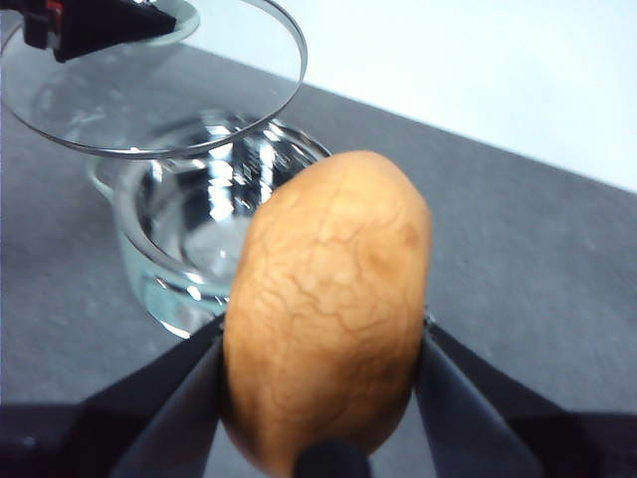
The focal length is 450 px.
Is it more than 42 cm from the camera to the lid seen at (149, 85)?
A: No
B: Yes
B
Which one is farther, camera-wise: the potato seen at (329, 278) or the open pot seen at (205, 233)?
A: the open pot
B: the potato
A
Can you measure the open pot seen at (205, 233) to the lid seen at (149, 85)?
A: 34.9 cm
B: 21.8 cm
A
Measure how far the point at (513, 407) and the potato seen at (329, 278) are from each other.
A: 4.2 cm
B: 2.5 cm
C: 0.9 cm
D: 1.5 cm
A
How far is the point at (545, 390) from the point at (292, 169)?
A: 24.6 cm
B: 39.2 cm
B
